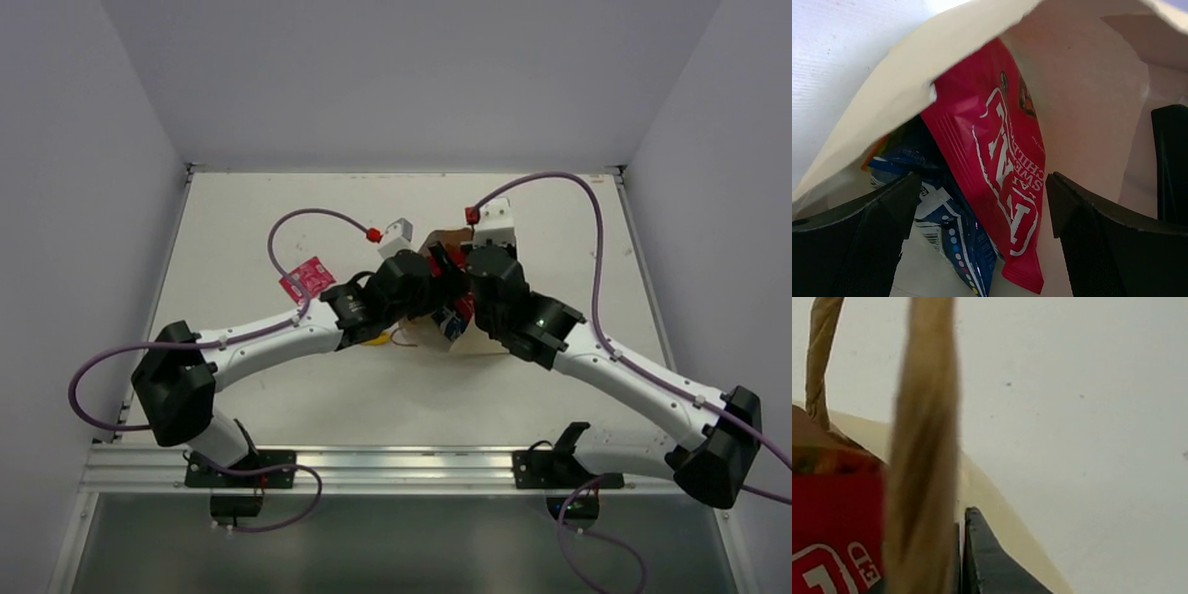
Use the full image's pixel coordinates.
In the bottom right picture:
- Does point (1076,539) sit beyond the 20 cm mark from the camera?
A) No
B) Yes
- B)
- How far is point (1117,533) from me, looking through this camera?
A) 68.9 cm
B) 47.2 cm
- B)
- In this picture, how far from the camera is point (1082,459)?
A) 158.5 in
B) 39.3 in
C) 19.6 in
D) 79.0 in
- C)
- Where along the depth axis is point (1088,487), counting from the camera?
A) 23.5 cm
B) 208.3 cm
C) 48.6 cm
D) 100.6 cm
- C)
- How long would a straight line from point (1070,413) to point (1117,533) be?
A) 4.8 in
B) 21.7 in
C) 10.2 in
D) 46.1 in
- A)
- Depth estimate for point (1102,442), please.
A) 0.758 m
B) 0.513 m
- B)
